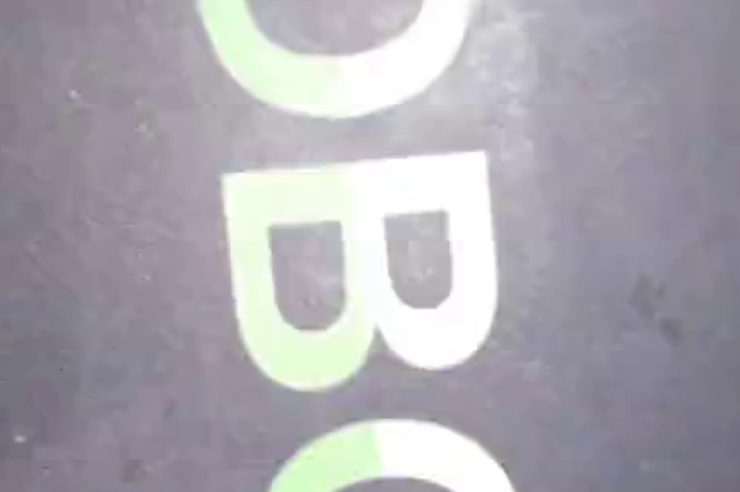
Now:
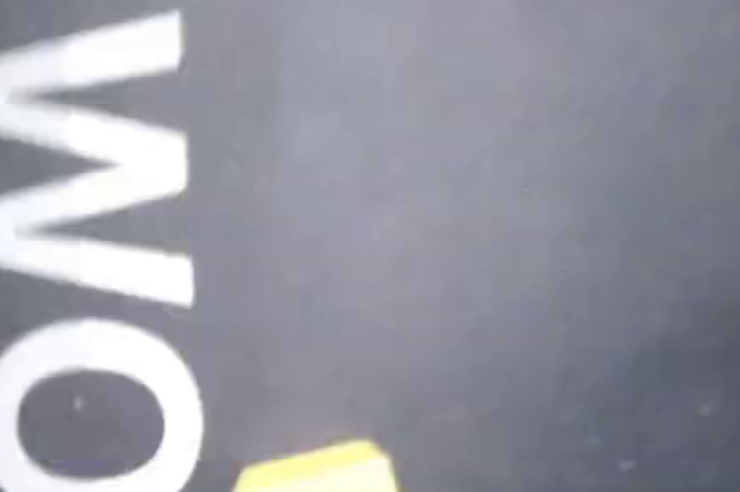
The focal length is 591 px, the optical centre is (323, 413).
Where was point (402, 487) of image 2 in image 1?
out of view
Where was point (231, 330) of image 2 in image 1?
out of view
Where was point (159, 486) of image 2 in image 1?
out of view
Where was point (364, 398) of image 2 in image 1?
out of view
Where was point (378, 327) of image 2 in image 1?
out of view
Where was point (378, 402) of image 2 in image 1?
out of view
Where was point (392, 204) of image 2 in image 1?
out of view
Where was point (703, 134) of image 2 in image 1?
out of view
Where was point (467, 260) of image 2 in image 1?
out of view
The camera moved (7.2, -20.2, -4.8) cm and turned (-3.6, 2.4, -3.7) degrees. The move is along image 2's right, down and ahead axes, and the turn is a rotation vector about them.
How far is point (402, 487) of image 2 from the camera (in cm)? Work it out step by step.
Same point in image 1: out of view, so can't triangulate
Estimated depth ≈ 12.8 cm
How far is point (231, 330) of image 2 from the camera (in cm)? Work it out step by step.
Same point in image 1: out of view, so can't triangulate
Estimated depth ≈ 12.1 cm
